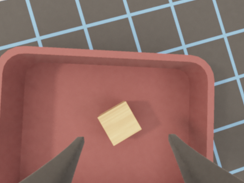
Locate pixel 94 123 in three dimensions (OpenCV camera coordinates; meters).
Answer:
(-0.032, 0.037, 0.208)

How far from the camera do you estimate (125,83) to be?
0.695 ft

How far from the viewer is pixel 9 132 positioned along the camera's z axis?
17.8 cm

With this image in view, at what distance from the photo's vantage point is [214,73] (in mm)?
221

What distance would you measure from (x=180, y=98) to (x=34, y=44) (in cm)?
18.4

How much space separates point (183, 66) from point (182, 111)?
0.055m

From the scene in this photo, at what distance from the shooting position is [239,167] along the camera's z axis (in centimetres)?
21.9

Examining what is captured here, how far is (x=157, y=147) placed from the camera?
211 millimetres

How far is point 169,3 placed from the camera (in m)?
0.221

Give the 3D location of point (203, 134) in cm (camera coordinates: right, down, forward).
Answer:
(8.3, 4.3, 17.8)

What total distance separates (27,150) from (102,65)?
5.07 inches

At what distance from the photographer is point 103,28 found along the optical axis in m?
0.216

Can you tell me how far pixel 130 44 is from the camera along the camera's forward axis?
0.217 m

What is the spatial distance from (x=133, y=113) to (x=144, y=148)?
43 millimetres
